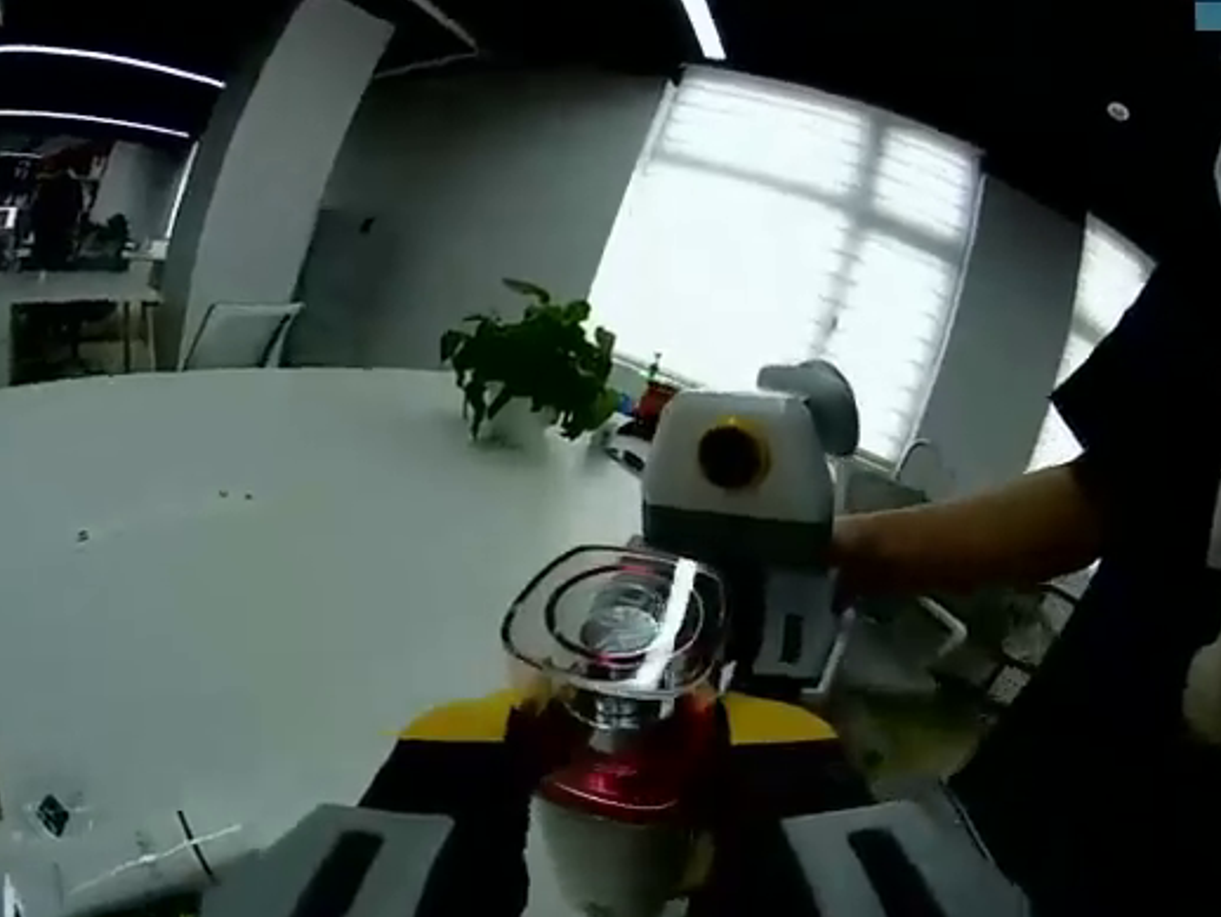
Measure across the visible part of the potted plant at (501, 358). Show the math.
Actual size ~ 36.1 cm
Edge pixels: (441, 358), (609, 358)
Size in the image = 609 - 441 = 168 px
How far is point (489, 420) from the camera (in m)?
1.00
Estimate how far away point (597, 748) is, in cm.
9.0
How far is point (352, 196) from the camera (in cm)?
294.3
